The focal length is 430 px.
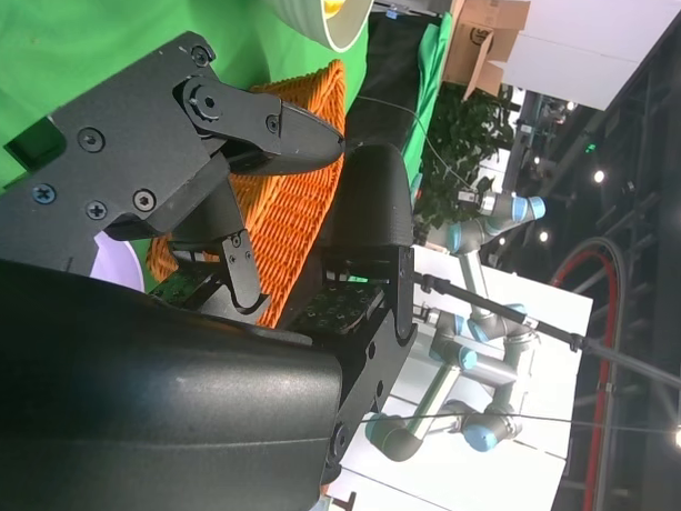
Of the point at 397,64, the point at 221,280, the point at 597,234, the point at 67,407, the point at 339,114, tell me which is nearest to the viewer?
the point at 67,407

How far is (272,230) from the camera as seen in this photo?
498mm

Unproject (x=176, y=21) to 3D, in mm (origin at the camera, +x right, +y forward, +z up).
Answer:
(-106, 280, 151)

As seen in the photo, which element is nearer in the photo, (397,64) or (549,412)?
(397,64)

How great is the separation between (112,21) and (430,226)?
4297 millimetres

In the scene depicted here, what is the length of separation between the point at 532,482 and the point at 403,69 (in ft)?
5.292

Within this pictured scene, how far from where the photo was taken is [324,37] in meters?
0.307

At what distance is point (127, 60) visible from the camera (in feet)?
0.821

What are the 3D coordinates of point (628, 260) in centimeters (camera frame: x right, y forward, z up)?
(260.8, 383.3, -4.5)

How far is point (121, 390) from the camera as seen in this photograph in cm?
6.6

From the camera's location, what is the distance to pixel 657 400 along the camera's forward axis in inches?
111.27

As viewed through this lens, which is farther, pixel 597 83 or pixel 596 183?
pixel 596 183

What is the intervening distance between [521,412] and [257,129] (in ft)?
6.300

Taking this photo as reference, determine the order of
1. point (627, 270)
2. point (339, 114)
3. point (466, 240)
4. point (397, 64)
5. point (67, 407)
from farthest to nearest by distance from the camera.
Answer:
point (627, 270), point (466, 240), point (397, 64), point (339, 114), point (67, 407)

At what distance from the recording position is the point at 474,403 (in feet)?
5.491

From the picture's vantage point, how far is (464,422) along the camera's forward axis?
157.5cm

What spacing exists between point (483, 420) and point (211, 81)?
1.673 metres

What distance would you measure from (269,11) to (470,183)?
3.849 meters

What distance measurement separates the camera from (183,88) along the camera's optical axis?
99 millimetres

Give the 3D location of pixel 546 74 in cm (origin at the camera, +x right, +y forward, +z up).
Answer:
(110.0, 227.9, 96.7)

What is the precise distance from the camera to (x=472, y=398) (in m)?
1.679

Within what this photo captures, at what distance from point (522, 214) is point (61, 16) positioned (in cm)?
125.4
